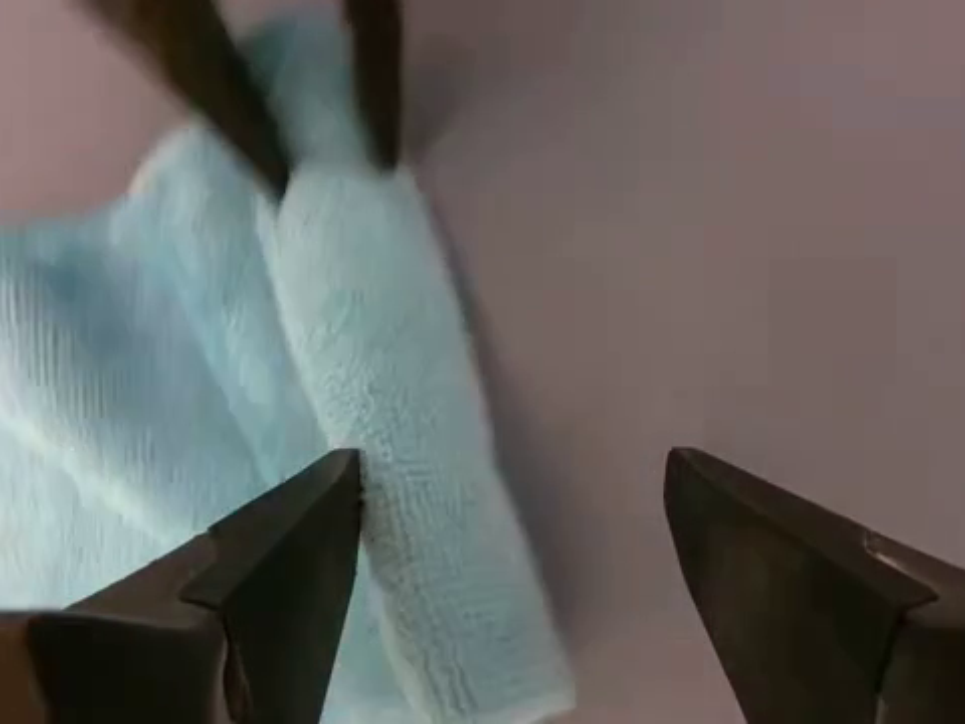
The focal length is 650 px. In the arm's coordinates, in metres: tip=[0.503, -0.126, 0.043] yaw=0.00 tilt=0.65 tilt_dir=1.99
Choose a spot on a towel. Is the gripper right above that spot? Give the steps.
Towel: pixel (387, 383)
Going straight down, the gripper lands at: (549, 492)
Offset right in the picture ≈ -0.029 m
Offset up in the picture ≈ 0.022 m
Picture right, in the arm's axes = (cos(yaw), sin(yaw)) = (cos(0.00), sin(0.00)) = (1.000, 0.000)
Picture up, in the arm's axes = (-sin(yaw), cos(yaw)) = (0.000, 1.000)
Move = offset right * picture right + offset up * picture up = -0.029 * (1.000, 0.000) + 0.022 * (0.000, 1.000) = (-0.029, 0.022) m
Goal = tip + move = (0.503, -0.126) + (-0.029, 0.022) = (0.474, -0.104) m
Length of the move = sqrt((-0.029)^2 + 0.022^2) = 0.036 m
Lined up (within 0.02 m)? 0.036 >= 0.02, so no
